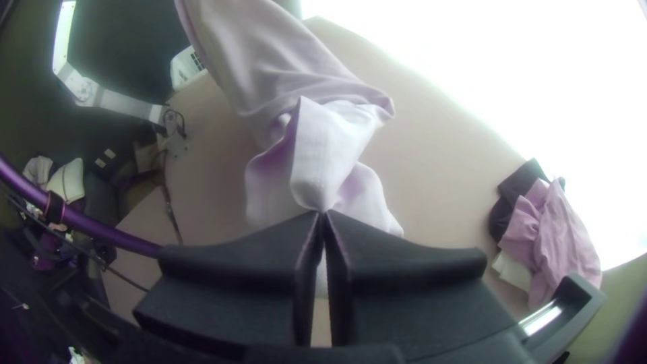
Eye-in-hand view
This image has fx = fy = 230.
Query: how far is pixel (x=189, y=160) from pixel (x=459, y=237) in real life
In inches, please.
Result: about 26 inches
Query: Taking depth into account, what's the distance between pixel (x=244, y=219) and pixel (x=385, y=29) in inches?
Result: about 30 inches
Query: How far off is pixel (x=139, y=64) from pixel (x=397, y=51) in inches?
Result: about 44 inches
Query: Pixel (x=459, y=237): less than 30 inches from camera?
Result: yes
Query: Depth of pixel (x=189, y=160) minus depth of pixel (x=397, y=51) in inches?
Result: about -4 inches
